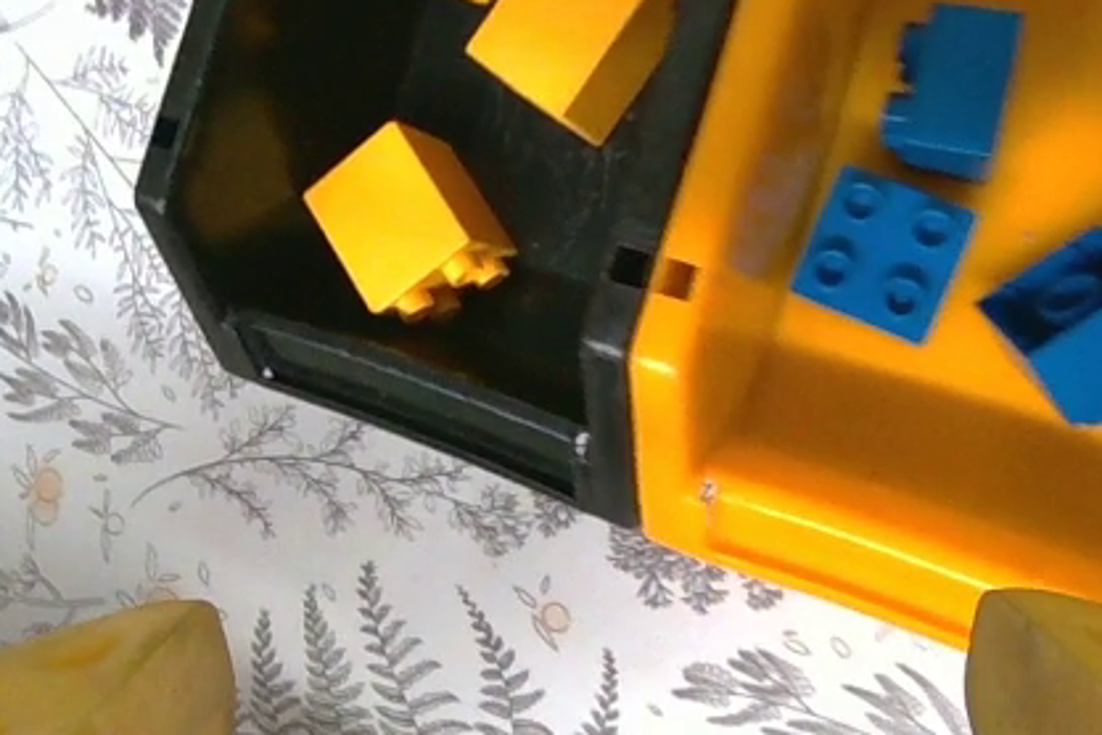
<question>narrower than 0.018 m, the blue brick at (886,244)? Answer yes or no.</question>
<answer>no</answer>
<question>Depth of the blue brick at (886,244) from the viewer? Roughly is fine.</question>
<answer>The estimated depth of the blue brick at (886,244) from the camera is 9 in.</answer>
